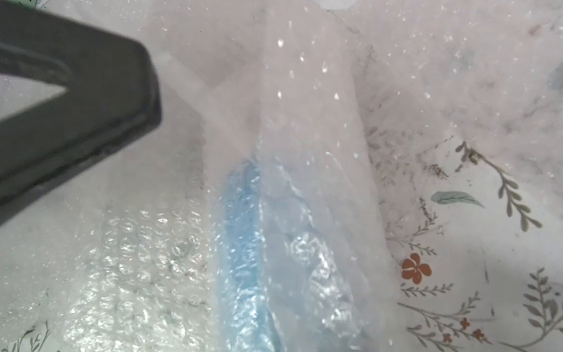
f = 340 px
What's the distance to the spot at pixel column 557, row 188 from the camera position (centimetres)?
roughly 14.3 centimeters
What's the distance to the spot at pixel column 146, row 312 from the camera position (centimetres)?
roughly 23.1 centimeters
What's the distance to the spot at pixel column 447, row 312 from the camera position (centimetres)?
roughly 14.5 centimeters
